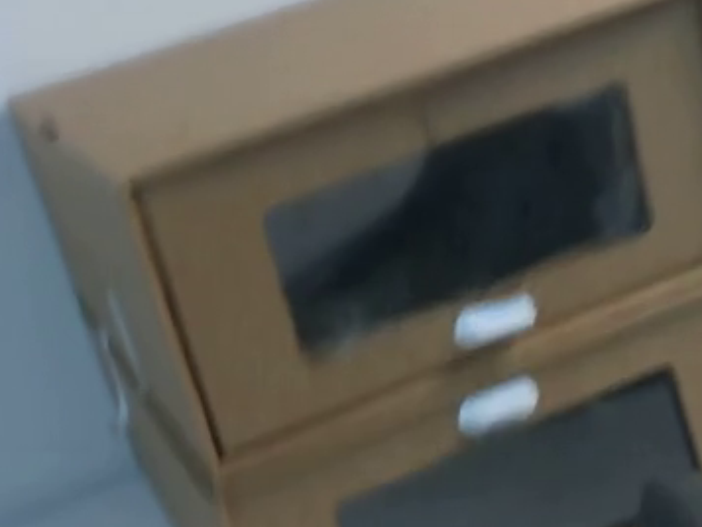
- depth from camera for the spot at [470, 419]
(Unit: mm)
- Its depth is about 531 millimetres.
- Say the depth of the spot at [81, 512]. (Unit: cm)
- Around 79.3 centimetres.
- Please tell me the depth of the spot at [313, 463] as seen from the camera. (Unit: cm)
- The camera is 51.1 centimetres from the spot at [313, 463].
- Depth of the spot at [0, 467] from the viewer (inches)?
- Roughly 31.2 inches from the viewpoint.
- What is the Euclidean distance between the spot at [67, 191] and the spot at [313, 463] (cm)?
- They're about 19.8 centimetres apart.
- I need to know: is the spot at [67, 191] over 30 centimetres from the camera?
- yes
